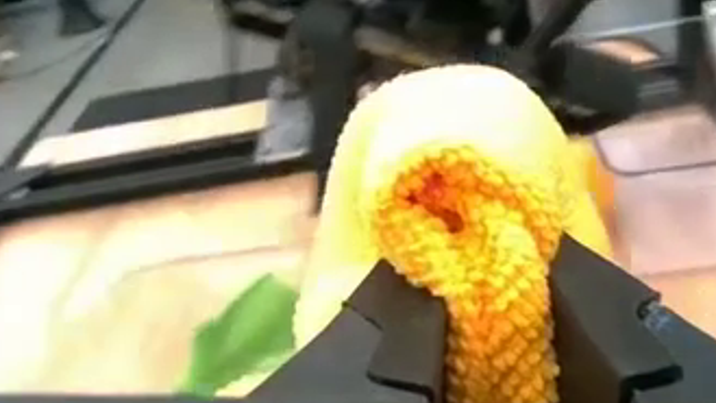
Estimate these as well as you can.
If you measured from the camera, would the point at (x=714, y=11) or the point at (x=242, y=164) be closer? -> The point at (x=714, y=11)
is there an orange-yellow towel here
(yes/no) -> Yes
